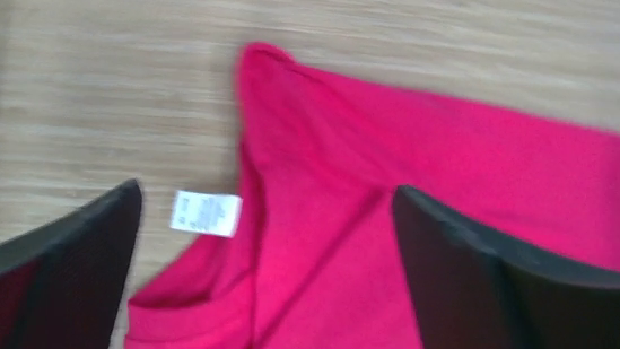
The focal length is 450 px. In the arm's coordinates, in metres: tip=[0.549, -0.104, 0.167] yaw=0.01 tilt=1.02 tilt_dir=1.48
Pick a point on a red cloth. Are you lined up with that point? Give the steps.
Red cloth: at (288, 313)
Going straight down, the gripper lands at: (237, 195)
Gap right in the image ≈ 0.034 m
Gap up in the image ≈ -0.077 m
Image right, in the arm's axes = (cos(yaw), sin(yaw)) = (cos(0.01), sin(0.01)) = (1.000, 0.010)
Image up, in the arm's axes = (-sin(yaw), cos(yaw)) = (-0.010, 1.000)
Move = gap right × image right + gap up × image up = 0.034 × (1.000, 0.010) + (-0.077) × (-0.010, 1.000) = (0.035, -0.077) m
Goal = tip + move = (0.549, -0.104) + (0.035, -0.077) = (0.584, -0.181) m
Length of the move = √(0.035² + (-0.077)²) = 0.085 m
Lined up (within 0.02 m)? 0.085 ≥ 0.02, so no
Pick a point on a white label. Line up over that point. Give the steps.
White label: at (198, 214)
Going straight down, the gripper lands at: (237, 195)
Gap right in the image ≈ -0.025 m
Gap up in the image ≈ -0.013 m
Image right, in the arm's axes = (cos(yaw), sin(yaw)) = (cos(0.01), sin(0.01)) = (1.000, 0.010)
Image up, in the arm's axes = (-sin(yaw), cos(yaw)) = (-0.010, 1.000)
Move = gap right × image right + gap up × image up = -0.025 × (1.000, 0.010) + (-0.013) × (-0.010, 1.000) = (-0.025, -0.013) m
Goal = tip + move = (0.549, -0.104) + (-0.025, -0.013) = (0.524, -0.117) m
Length of the move = √((-0.025)² + (-0.013)²) = 0.028 m
Lined up before moving (within 0.02 m)? 0.028 ≥ 0.02, so no
